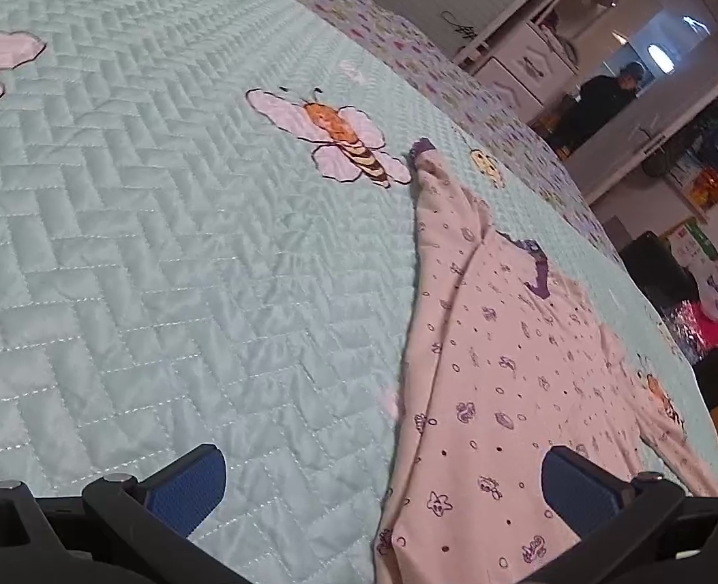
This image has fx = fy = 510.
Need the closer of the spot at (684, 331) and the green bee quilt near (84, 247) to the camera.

The green bee quilt near (84, 247)

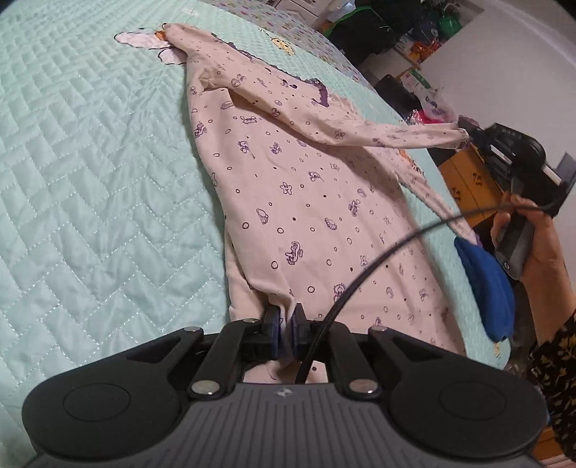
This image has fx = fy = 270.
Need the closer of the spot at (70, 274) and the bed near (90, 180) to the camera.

The spot at (70, 274)

